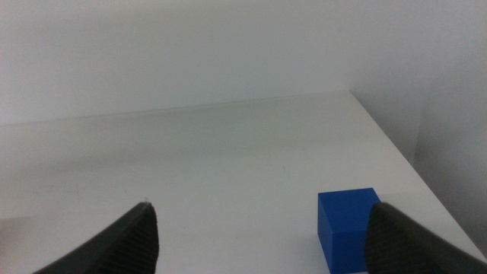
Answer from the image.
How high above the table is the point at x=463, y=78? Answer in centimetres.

About 4.3 centimetres.

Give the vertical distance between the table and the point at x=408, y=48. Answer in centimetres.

About 7.0 centimetres.

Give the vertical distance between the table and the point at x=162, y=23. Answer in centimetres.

About 15.4 centimetres.

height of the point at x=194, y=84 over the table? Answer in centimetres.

About 4.5 centimetres.

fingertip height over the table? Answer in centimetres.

About 16.6 centimetres.

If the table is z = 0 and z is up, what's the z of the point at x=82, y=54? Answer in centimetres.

About 11.8 centimetres.

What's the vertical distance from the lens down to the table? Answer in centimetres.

About 25.2 centimetres.

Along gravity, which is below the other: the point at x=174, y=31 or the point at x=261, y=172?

The point at x=261, y=172.

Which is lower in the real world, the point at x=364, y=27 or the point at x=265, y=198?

The point at x=265, y=198.

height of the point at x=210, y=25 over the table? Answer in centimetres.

About 14.3 centimetres.

